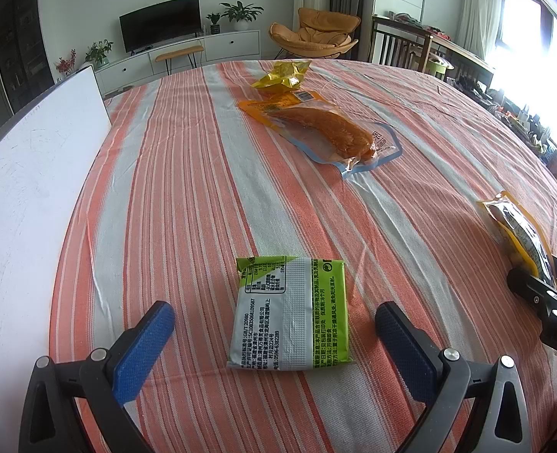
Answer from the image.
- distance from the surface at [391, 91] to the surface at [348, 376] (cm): 41
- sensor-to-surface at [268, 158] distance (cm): 18
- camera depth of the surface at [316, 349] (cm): 9
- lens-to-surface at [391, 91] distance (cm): 32
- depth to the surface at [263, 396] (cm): 8
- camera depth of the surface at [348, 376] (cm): 9
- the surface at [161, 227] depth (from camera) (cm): 14
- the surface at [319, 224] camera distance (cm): 14
